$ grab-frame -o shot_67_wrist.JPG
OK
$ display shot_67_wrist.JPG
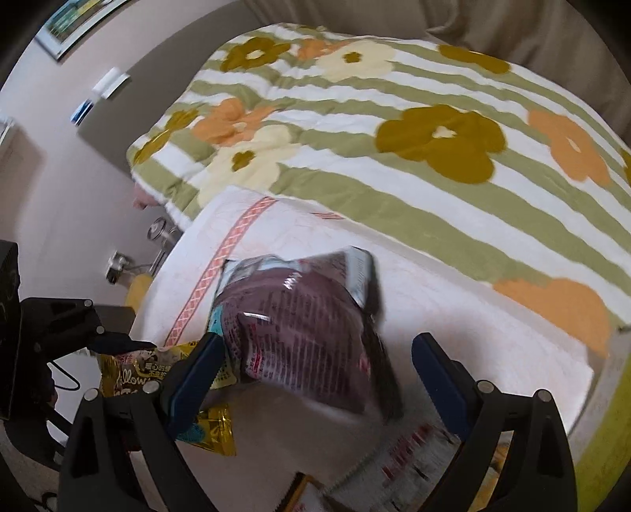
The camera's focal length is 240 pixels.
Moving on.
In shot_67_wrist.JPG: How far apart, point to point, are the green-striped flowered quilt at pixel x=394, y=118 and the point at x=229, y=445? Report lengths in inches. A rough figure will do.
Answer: 23 inches
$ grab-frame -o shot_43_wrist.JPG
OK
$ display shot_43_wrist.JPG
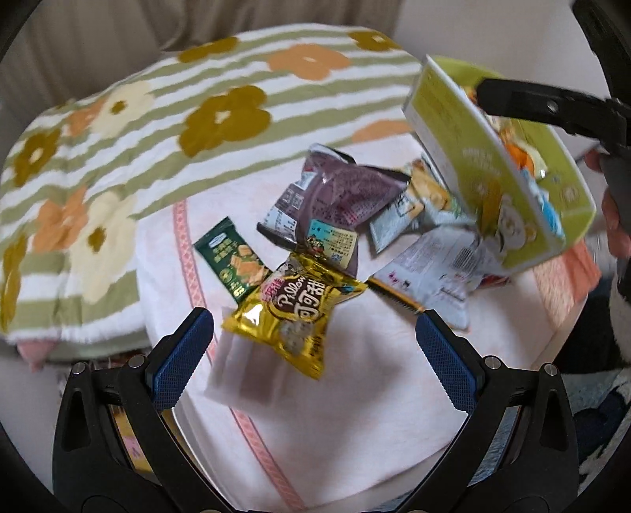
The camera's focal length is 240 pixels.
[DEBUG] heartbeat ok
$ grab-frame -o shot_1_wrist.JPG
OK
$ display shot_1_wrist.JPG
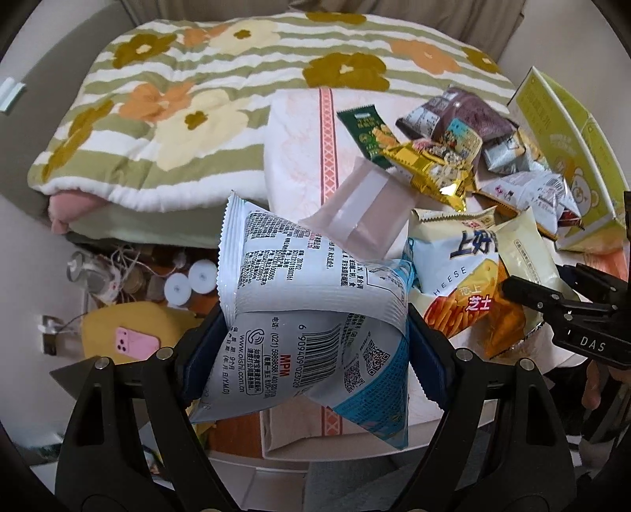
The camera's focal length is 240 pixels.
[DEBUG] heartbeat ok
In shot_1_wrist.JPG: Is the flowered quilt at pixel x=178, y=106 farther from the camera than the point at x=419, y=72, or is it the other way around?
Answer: the point at x=419, y=72
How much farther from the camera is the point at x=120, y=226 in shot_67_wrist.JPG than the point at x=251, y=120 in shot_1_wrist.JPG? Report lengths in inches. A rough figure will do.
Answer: 18 inches
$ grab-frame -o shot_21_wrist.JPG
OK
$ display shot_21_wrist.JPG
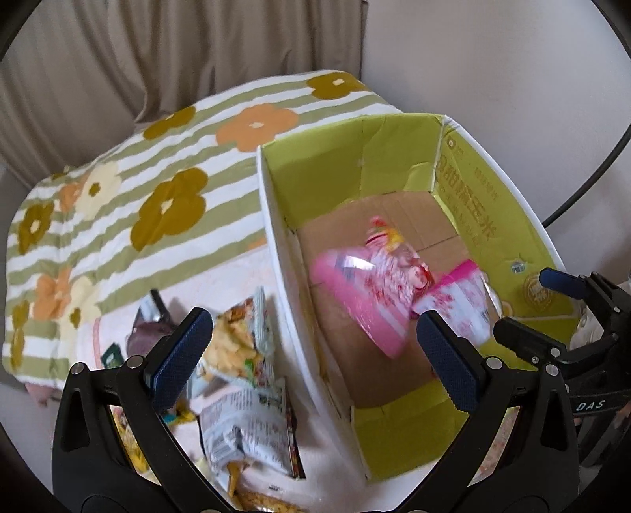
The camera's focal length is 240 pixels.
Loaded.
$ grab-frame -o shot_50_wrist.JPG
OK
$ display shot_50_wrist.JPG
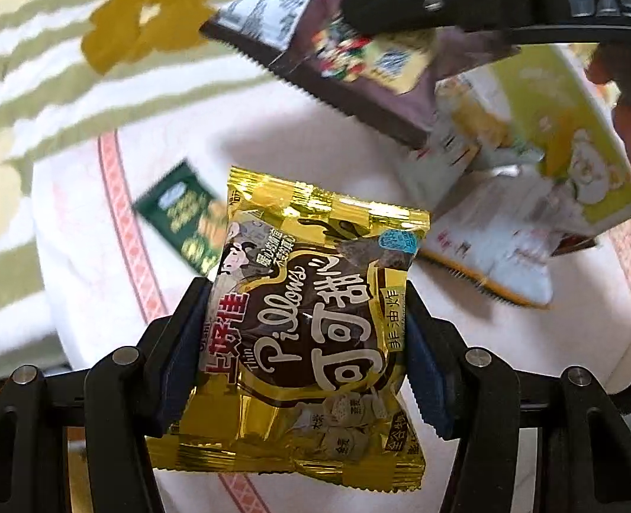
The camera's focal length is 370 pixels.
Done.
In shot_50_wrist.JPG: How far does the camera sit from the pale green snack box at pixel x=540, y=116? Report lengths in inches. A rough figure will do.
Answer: 10 inches
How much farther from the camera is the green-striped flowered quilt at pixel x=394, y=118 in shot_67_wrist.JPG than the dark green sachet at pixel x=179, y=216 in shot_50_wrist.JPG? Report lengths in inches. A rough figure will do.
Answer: 8 inches
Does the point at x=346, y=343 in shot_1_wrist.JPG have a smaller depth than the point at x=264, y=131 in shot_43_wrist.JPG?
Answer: yes
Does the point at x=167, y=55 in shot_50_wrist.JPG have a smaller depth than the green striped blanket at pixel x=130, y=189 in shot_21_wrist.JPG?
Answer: yes
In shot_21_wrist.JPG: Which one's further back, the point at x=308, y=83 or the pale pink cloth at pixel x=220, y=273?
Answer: the point at x=308, y=83
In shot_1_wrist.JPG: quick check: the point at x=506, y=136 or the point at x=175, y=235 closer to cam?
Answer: the point at x=506, y=136
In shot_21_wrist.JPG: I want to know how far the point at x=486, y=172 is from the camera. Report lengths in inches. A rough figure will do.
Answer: 9 inches
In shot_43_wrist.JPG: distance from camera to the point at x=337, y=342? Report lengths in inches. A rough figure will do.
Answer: 9 inches
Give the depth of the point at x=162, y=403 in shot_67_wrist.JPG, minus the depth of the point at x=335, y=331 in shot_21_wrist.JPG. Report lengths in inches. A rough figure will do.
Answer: -8 inches
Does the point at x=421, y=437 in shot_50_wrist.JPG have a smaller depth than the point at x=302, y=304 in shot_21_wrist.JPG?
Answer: no
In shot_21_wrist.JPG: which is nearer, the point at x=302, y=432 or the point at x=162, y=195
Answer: the point at x=302, y=432
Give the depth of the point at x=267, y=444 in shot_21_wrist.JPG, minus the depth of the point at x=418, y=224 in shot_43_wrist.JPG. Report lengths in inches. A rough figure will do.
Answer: -4 inches
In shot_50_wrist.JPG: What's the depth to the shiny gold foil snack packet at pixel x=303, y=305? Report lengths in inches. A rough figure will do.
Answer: 4 inches
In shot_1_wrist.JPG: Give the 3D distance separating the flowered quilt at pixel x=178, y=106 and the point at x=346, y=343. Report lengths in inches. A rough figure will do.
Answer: 27 inches
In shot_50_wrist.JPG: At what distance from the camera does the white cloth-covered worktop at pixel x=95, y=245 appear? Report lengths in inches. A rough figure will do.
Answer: 9 inches
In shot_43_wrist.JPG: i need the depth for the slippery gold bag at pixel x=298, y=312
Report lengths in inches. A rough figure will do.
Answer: 7 inches
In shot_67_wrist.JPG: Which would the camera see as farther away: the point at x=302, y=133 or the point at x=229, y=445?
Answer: the point at x=302, y=133
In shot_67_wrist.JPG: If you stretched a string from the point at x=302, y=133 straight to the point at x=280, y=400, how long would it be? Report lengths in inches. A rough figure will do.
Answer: 21 inches
